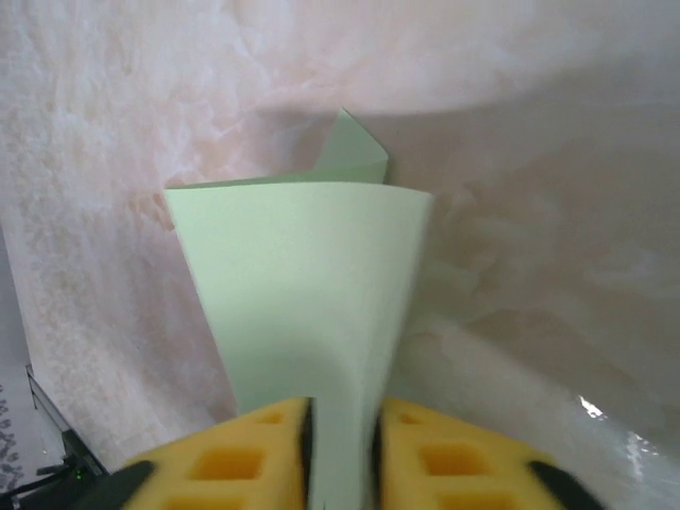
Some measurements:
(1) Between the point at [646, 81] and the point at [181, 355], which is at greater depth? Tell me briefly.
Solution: Farther: the point at [181, 355]
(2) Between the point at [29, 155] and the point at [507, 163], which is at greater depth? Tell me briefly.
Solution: Farther: the point at [29, 155]
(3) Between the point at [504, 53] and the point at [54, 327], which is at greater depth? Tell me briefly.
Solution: Farther: the point at [54, 327]
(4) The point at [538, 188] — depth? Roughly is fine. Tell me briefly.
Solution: 9cm from the camera.
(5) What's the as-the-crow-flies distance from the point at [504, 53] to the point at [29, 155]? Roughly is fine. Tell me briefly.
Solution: 45cm or so.
